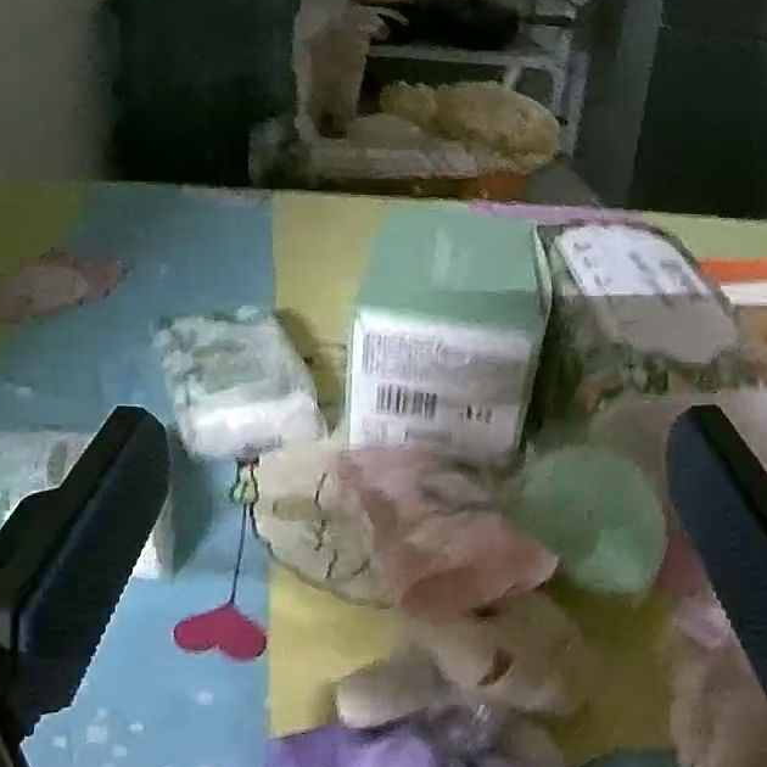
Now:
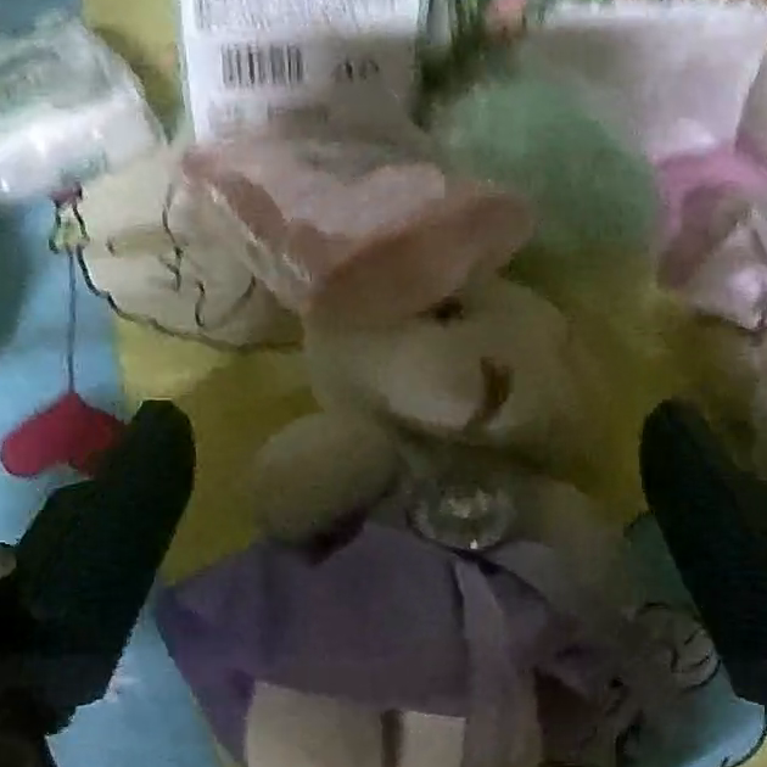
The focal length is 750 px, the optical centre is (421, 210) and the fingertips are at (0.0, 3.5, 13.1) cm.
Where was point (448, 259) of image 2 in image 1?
[495, 582]
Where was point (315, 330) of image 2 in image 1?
[402, 610]
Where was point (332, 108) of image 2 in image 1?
[453, 438]
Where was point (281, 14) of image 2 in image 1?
[425, 370]
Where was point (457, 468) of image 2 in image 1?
[465, 704]
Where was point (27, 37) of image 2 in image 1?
[229, 324]
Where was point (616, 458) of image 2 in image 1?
[587, 721]
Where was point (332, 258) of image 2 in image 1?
[422, 568]
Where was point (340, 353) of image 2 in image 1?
[413, 627]
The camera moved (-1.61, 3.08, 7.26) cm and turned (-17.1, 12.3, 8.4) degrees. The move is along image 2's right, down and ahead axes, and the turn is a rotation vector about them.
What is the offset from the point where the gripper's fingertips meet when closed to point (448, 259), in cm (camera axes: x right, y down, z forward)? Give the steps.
Match in image 1: (495, 582)
Lens distortion: too large to triangulate
Depth by eye ≈ 12.3 cm
Right of the camera = (x - centre x) × depth / focal length = (448 - 421) × 12.3 / 750 = 0.4 cm
Down from the camera = (y - centre y) × depth / focal length = (259 - 210) × 12.3 / 750 = 0.8 cm
Offset = (right, down, depth) - fingertips = (0.4, 0.8, 12.3) - (0.0, 3.5, 13.1) = (0.4, -2.7, -0.8) cm
Between the fingers? no
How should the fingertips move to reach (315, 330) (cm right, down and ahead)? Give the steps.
Match in image 1: (402, 610)
Lens distortion: too large to triangulate
Depth by eye ≈ 11.7 cm
Right of the camera = (x - centre x) × depth / focal length = (315 - 421) × 11.7 / 750 = -1.7 cm
Down from the camera = (y - centre y) × depth / focal length = (330 - 210) × 11.7 / 750 = 1.9 cm
Offset = (right, down, depth) - fingertips = (-1.7, 1.9, 11.7) - (0.0, 3.5, 13.1) = (-1.7, -1.6, -1.4) cm
Between the fingers? no
